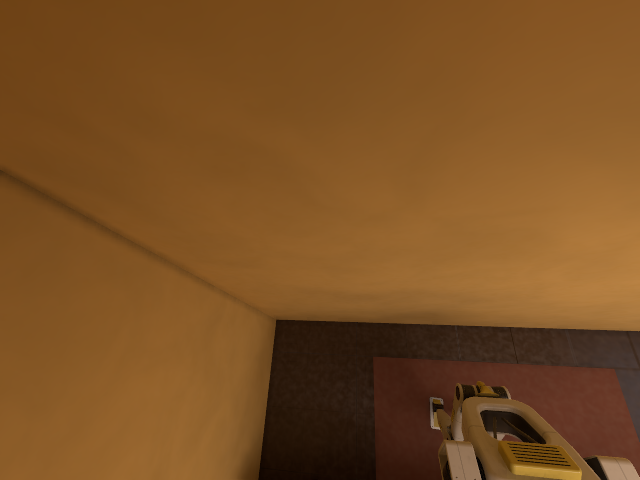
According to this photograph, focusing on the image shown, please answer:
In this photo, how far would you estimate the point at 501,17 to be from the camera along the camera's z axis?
1.111ft

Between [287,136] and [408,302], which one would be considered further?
[408,302]

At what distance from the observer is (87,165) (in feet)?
2.134

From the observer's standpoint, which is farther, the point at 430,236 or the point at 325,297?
the point at 325,297

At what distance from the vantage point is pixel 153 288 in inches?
46.32

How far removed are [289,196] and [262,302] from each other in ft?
4.835

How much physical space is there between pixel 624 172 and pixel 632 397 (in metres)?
2.743

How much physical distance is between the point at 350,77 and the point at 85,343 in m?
1.083

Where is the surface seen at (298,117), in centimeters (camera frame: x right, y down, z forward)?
(-3.8, -21.6, 49.2)

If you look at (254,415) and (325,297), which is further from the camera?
(254,415)

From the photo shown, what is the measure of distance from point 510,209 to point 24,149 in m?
1.155

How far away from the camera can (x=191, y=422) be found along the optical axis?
142.1 centimetres

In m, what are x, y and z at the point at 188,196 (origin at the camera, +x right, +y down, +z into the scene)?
(-0.355, -0.117, 0.752)

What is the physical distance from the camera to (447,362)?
2.422m

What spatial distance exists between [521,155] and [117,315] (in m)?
1.289

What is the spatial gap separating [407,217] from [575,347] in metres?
2.634

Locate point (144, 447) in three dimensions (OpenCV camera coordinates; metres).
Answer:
(-0.703, 0.831, 1.118)

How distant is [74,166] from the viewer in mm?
656

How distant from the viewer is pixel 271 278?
1.445 metres

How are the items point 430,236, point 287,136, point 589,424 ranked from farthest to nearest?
point 589,424, point 430,236, point 287,136

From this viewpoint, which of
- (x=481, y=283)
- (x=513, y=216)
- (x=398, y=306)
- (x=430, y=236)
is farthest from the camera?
(x=398, y=306)

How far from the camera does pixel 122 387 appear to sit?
1.020m

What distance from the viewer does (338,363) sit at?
8.395 feet
